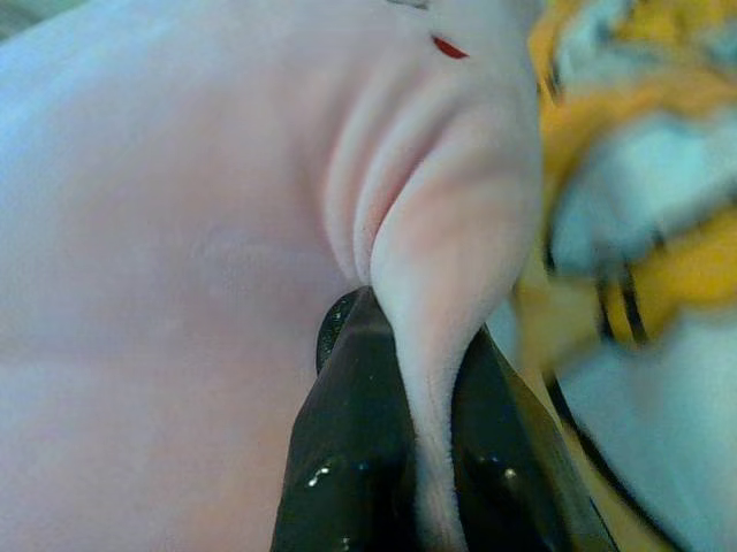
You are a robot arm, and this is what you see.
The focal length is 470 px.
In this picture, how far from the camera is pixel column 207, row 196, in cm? 9.9 centimeters.
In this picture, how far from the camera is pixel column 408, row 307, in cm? 6.8 centimeters.
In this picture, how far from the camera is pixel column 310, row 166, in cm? 10.2 centimeters.
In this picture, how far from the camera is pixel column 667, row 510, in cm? 15.2 centimeters.
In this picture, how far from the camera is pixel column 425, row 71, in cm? 10.1 centimeters.
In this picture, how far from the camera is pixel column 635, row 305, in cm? 20.3 centimeters.
